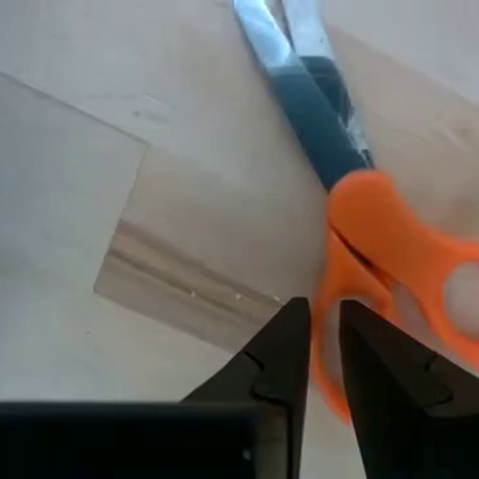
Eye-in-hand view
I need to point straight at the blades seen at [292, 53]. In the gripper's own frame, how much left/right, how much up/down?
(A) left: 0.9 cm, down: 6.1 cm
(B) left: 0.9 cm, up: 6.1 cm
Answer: B
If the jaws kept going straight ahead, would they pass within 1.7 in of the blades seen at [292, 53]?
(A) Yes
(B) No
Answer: B
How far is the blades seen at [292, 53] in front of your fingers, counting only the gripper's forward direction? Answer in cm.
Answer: 1.3 cm
